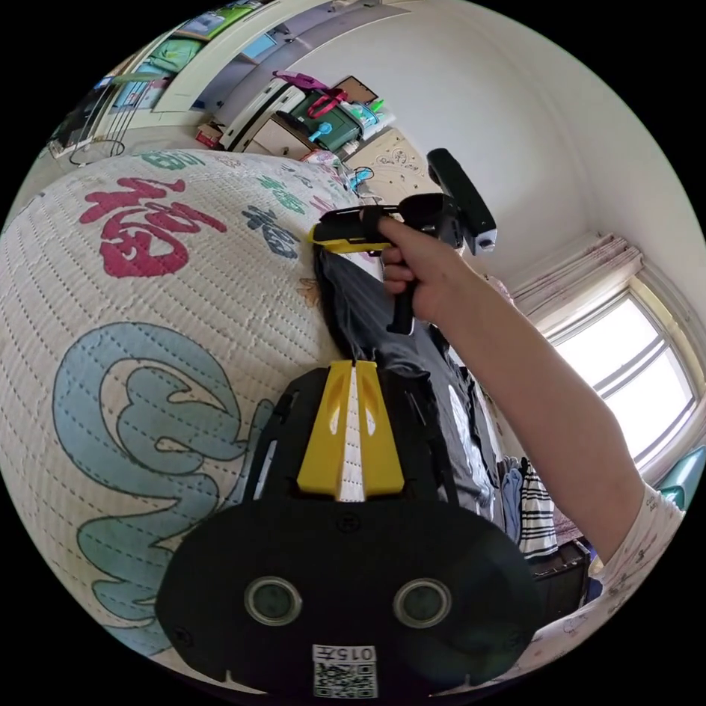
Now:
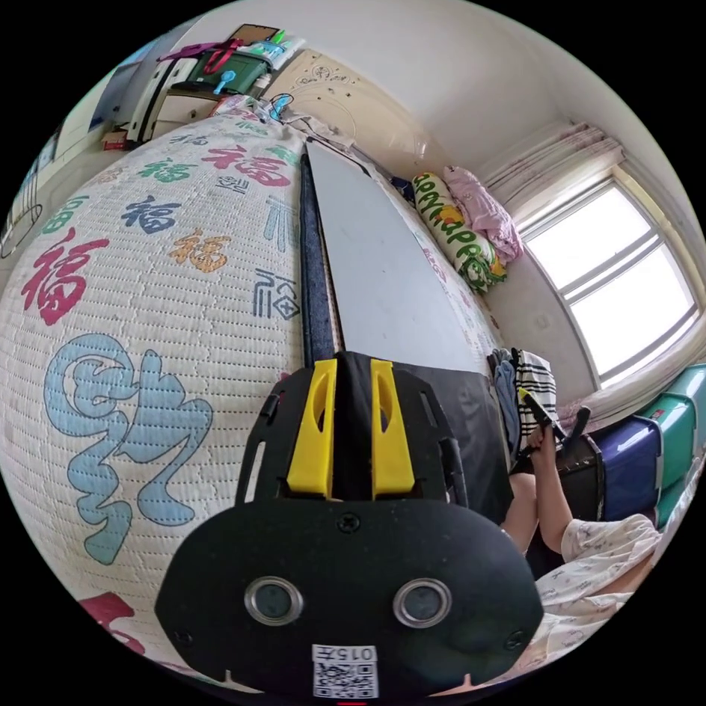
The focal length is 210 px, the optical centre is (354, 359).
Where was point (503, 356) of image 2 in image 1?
[513, 464]
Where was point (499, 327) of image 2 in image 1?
[504, 437]
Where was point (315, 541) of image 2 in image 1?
on the gripper
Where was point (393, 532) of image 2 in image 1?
on the gripper
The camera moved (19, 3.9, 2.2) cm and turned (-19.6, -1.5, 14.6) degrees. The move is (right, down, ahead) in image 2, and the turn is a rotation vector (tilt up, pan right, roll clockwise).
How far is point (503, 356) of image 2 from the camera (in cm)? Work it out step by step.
Match in image 1: (513, 464)
Lens distortion: too large to triangulate
Depth ≈ 85.5 cm
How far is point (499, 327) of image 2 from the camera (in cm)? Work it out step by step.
Match in image 1: (504, 437)
Lens distortion: too large to triangulate
Depth ≈ 175.8 cm
